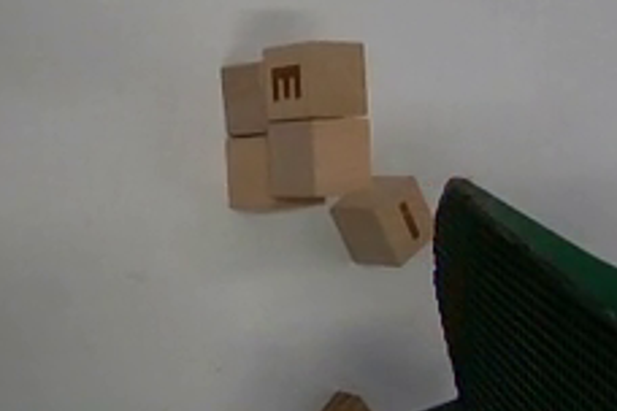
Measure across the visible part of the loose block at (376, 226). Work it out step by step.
Actual size ≈ 4.0 cm
Edges: (346, 240), (427, 203)
Size in pixels = √((427 − 346)² + (240 − 203)²) = 89 px
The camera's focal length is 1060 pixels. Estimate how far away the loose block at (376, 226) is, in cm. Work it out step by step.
Depth = focal length × actual size ÷ size in pixels = 1060 × 4.0 ÷ 89 = 47.6 cm
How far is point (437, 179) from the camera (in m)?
0.521
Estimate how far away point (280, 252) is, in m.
0.466
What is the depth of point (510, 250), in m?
0.115
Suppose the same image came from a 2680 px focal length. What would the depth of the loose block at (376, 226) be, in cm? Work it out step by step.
Depth = focal length × actual size ÷ size in pixels = 2680 × 4.0 ÷ 89 = 120.4 cm
